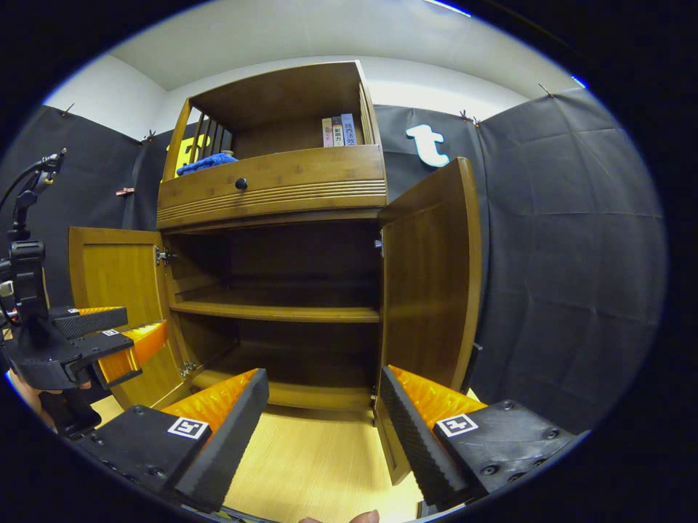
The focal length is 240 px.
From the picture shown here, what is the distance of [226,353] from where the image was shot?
2.319 feet

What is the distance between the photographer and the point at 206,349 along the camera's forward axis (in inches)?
23.68

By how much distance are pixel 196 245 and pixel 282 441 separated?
2.233 feet

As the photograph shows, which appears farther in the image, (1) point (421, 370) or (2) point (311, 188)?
(2) point (311, 188)

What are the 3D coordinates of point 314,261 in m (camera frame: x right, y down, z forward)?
(-0.121, 0.001, 0.814)

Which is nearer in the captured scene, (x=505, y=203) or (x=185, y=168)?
(x=185, y=168)

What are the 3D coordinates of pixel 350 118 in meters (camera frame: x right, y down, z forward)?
(0.023, -0.553, 0.656)

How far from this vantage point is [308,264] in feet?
2.672

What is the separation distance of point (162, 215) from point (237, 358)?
58.9 cm

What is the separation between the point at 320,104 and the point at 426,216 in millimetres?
802

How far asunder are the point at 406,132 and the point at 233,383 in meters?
1.254

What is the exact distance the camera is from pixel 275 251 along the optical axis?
81.3 centimetres

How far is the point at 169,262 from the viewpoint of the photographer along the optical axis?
1.599 feet

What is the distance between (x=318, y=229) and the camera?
811mm

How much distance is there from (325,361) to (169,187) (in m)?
0.759

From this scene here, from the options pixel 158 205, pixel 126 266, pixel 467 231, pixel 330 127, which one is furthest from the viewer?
pixel 330 127

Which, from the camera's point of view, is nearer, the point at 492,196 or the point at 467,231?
the point at 467,231

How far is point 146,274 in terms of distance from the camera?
1.315 ft

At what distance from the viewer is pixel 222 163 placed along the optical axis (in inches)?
18.39

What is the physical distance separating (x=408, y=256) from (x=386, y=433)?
1.222 feet

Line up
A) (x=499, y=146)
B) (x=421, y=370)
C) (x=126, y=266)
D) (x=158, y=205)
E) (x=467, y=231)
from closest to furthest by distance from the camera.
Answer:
(x=467, y=231), (x=421, y=370), (x=126, y=266), (x=158, y=205), (x=499, y=146)

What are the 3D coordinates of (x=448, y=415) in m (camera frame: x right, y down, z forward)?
(0.047, 0.075, 0.075)

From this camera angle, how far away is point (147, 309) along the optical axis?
392 mm
